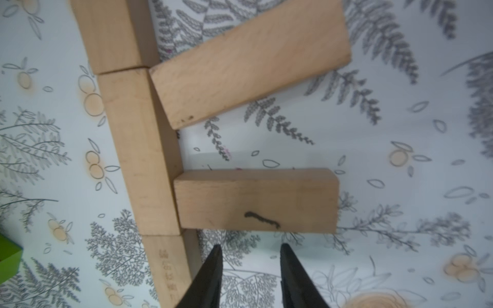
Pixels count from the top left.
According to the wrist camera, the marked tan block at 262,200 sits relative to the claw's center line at 3.5 cm up.
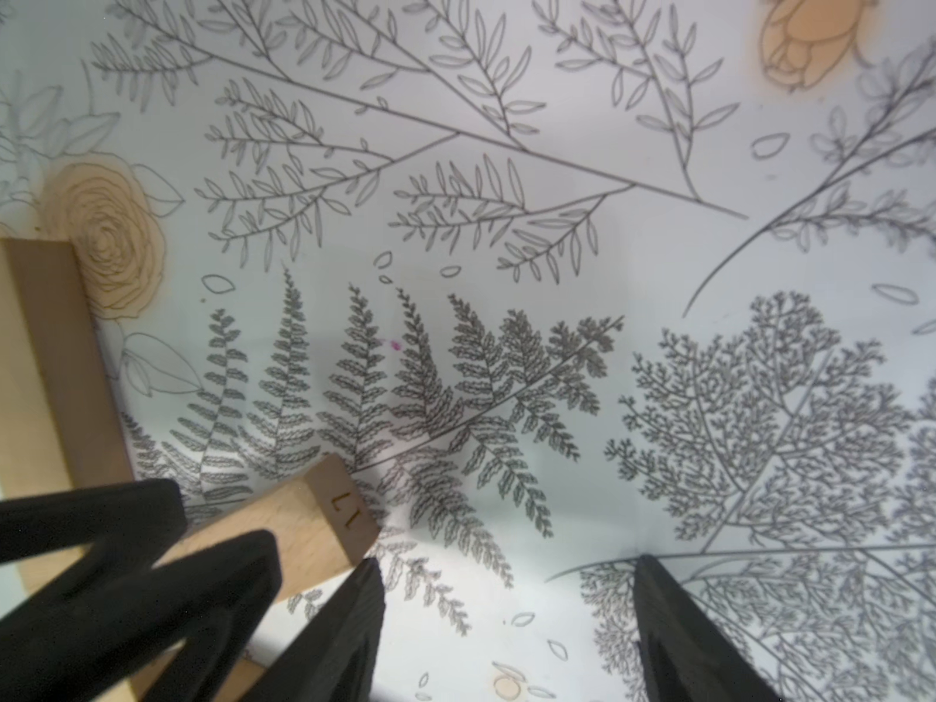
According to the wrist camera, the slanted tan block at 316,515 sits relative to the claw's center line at 1.3 cm up.
